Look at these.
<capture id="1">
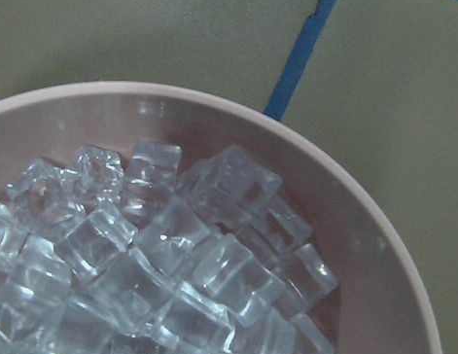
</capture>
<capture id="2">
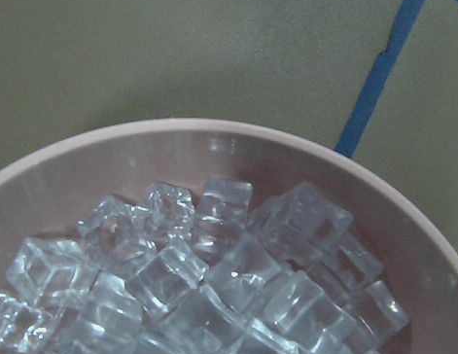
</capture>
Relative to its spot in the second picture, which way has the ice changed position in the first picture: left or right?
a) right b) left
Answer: b
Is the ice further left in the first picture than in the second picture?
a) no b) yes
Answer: b
